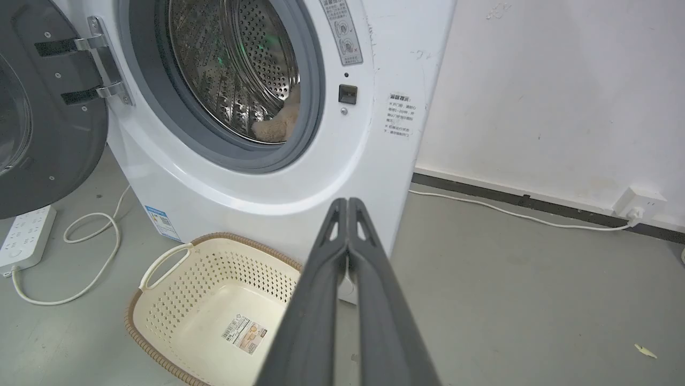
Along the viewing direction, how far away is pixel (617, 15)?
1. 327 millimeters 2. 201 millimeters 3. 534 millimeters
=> 3
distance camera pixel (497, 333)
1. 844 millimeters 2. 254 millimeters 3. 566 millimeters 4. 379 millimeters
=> 3
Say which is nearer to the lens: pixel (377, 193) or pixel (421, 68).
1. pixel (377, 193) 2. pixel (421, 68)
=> 2
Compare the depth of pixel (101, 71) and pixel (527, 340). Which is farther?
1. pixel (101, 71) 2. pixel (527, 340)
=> 2
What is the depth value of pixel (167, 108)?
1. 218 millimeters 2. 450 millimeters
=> 2
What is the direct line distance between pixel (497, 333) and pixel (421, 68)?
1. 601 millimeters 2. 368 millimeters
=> 1
